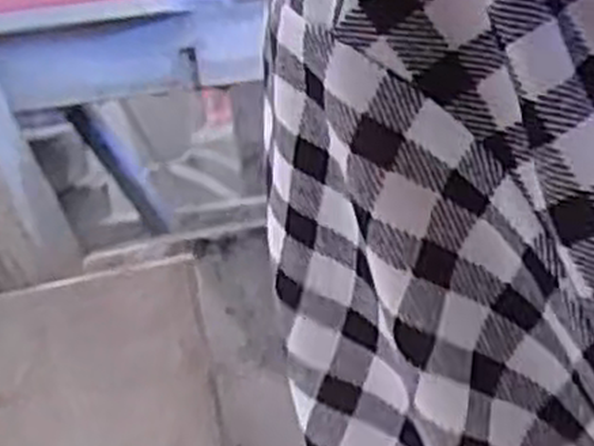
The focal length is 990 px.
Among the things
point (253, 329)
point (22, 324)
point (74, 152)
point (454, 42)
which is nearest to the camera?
point (454, 42)

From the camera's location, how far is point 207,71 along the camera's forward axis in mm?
856

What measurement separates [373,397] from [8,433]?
456mm

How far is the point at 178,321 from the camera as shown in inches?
25.11

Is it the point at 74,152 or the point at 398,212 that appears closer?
the point at 398,212

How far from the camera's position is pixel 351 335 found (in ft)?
0.691

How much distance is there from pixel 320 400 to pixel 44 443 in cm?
45.0

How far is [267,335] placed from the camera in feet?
2.690

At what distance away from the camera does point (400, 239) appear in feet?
0.599

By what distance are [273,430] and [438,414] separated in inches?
25.97

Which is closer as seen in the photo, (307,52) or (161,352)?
(307,52)

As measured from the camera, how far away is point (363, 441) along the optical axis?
0.700 feet

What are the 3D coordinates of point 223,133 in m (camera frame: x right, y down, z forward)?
(-0.203, -0.247, 2.742)

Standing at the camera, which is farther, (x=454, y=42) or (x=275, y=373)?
(x=275, y=373)

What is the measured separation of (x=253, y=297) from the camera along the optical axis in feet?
2.664

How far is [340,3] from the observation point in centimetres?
17.8

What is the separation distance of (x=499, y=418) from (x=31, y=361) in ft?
1.532

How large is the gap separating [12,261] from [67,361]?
229 millimetres

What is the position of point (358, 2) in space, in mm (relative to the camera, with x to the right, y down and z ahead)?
(11, -39, 175)

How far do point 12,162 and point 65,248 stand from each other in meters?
0.093

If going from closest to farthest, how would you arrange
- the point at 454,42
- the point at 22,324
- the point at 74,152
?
1. the point at 454,42
2. the point at 22,324
3. the point at 74,152

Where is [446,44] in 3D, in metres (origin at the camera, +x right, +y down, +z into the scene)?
(0.026, -0.032, 0.173)

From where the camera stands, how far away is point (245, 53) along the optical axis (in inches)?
34.63
